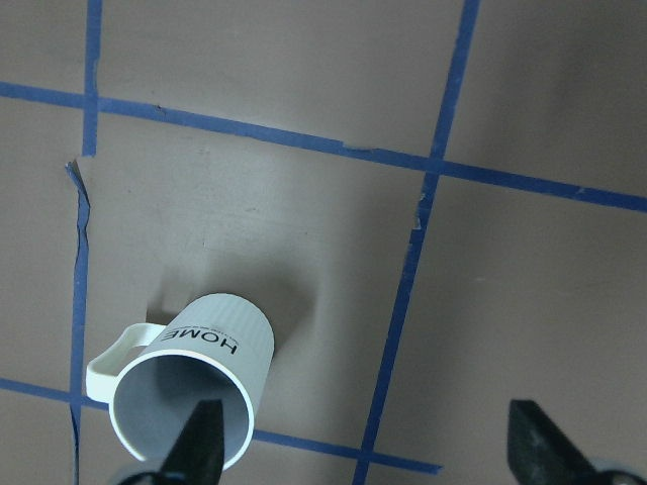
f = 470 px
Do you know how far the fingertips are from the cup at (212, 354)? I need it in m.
0.133 m
